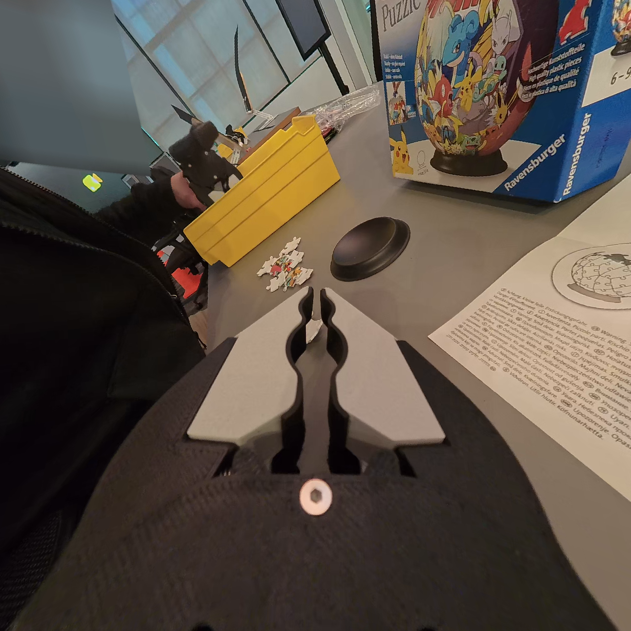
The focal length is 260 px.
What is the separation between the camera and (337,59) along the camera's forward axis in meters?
4.09

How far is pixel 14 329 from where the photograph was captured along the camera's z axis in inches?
7.26

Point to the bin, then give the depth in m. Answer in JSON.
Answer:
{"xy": [273, 204], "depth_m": 0.462}

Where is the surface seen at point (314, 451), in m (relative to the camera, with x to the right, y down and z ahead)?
(-0.001, 0.090, 0.175)

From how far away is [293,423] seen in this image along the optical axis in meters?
0.07

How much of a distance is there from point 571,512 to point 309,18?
2023 millimetres

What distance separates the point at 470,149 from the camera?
211 millimetres

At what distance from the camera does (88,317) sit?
0.707 feet

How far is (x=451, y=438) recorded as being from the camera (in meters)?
0.06

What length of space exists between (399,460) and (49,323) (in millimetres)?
264

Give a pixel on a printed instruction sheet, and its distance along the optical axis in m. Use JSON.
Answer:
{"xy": [546, 341], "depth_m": 0.138}

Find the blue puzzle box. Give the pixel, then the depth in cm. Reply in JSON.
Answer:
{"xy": [495, 95], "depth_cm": 17.7}

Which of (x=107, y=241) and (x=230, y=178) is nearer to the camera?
(x=107, y=241)

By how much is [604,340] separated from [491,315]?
1.92 inches

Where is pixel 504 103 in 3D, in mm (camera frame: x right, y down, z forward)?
(124, -139, 173)

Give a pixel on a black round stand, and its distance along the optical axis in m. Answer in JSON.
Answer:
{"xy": [372, 249], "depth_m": 0.259}

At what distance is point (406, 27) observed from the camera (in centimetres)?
21.8

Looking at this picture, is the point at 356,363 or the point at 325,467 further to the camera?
the point at 325,467

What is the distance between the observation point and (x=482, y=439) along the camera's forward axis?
6.4 cm

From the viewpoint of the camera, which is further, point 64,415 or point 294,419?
point 64,415

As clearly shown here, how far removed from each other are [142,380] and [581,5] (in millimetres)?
385
